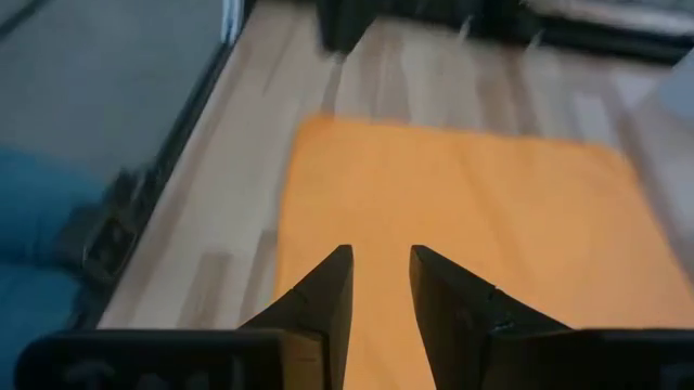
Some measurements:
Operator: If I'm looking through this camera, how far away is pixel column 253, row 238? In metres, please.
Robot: Approximately 0.309 metres.
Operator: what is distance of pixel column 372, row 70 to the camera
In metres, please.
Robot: About 0.467 metres.
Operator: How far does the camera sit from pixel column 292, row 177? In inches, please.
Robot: Approximately 13.8 inches.
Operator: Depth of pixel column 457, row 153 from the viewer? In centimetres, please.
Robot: Roughly 39.8 centimetres.
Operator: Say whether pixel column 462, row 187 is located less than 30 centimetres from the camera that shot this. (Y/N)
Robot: N
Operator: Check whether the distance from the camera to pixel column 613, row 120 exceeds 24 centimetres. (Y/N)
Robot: Y
